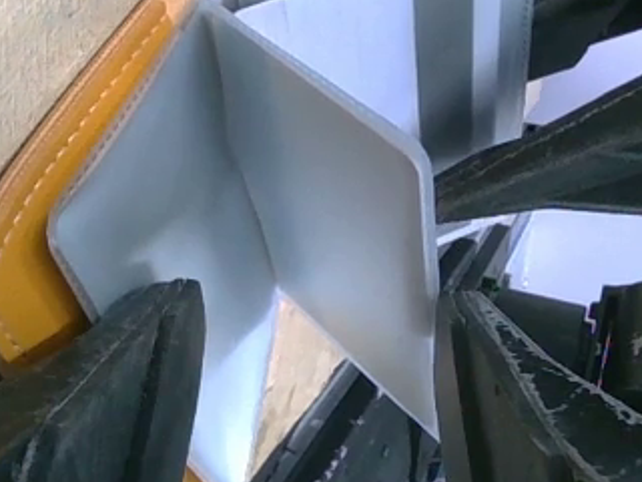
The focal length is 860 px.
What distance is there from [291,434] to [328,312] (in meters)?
0.103

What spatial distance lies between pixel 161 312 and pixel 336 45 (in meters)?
0.062

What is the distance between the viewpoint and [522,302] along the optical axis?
47.5cm

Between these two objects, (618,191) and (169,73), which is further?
(618,191)

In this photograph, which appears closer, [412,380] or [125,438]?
[125,438]

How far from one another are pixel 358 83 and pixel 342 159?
33mm

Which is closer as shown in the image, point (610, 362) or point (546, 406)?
point (546, 406)

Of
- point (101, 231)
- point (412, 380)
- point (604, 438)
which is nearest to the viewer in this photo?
point (604, 438)

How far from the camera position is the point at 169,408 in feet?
0.391

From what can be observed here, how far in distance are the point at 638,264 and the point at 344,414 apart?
19.30 inches

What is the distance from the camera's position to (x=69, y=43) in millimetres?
122

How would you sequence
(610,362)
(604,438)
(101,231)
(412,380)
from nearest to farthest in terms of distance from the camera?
(604,438)
(101,231)
(412,380)
(610,362)

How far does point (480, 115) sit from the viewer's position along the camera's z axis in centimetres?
18.8

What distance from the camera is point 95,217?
12.9 cm

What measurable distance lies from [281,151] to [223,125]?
0.049 feet

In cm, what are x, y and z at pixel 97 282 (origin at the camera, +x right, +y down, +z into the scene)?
(-3.3, 0.6, 13.2)

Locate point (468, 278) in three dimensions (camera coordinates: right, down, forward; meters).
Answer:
(0.084, 0.020, 0.487)

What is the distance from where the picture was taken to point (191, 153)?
152 millimetres

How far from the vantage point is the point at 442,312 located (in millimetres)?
127

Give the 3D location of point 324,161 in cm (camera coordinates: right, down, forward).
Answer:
(0.1, -1.3, 14.2)

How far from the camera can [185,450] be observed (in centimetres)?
13.1

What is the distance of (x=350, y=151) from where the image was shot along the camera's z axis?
13.5 centimetres
